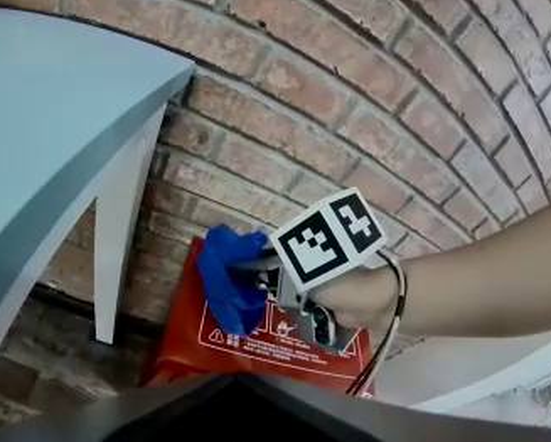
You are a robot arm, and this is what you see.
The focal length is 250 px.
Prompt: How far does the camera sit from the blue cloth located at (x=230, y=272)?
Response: 32.3 cm

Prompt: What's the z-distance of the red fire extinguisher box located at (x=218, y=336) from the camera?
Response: 29.1 cm

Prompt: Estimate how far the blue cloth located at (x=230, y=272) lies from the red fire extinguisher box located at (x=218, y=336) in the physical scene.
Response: 8.4 cm

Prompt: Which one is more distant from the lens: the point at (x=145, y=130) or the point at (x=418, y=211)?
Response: the point at (x=418, y=211)

